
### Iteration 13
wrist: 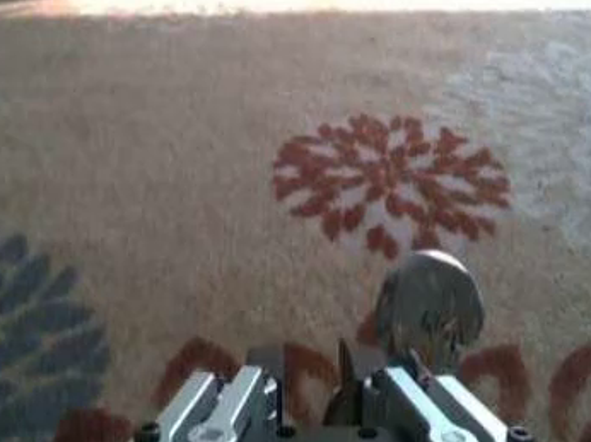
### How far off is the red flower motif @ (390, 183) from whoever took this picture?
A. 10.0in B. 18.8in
B

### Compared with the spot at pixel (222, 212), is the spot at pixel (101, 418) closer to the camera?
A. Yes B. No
A

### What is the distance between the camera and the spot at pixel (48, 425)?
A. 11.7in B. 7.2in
A


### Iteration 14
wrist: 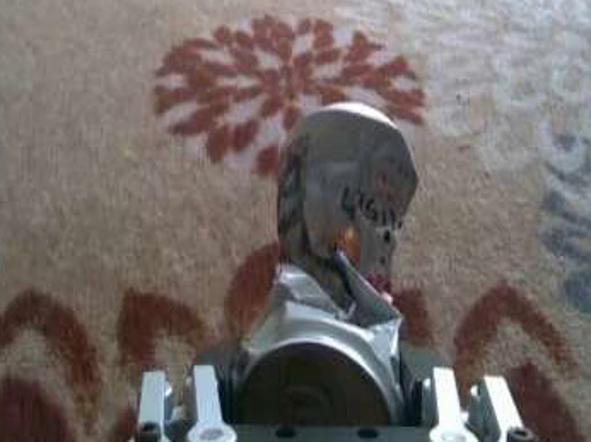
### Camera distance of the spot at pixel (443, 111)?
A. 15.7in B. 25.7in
A

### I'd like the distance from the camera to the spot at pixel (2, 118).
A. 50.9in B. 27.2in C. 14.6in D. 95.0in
C

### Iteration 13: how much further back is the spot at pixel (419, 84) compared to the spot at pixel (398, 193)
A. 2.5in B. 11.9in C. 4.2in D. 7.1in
D

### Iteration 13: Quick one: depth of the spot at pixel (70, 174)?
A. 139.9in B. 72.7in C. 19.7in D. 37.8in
C

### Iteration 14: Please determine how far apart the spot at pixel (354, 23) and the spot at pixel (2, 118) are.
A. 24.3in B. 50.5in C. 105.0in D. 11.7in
D

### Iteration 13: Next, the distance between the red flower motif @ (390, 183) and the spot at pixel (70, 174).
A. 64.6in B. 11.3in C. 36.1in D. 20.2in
B

